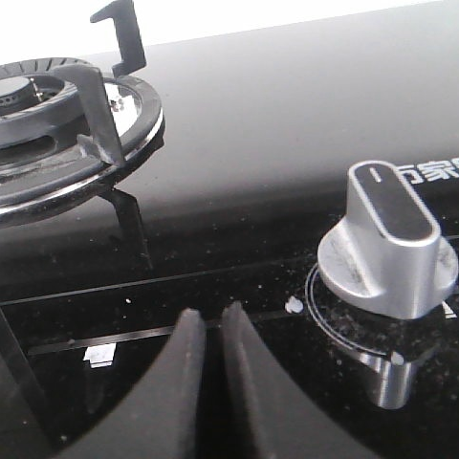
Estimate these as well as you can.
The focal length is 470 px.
Question: How far left/right, up/down and in/out from the fingertips is the silver knob near (390, 239)? Report lengths in cm. Round it. Positive means right and down and forward.
Answer: [+5, -1, +3]

Question: Please say distance from gripper finger tip until the uncovered burner near (12, 123). Report lengths in cm. Round it.
Answer: 21

